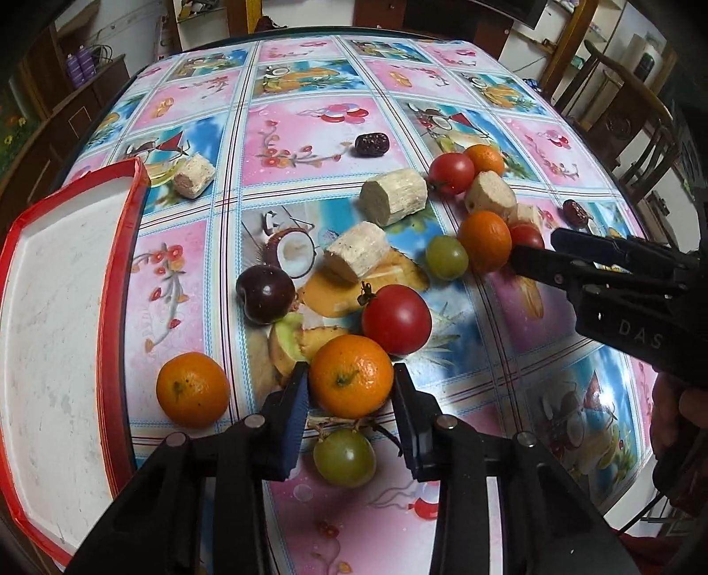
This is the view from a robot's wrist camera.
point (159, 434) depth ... 0.103 m
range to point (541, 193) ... 0.197 m
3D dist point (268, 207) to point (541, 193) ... 0.238 m
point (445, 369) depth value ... 0.131 m
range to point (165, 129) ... 0.188 m
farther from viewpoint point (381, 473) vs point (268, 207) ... point (268, 207)
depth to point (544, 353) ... 0.139 m
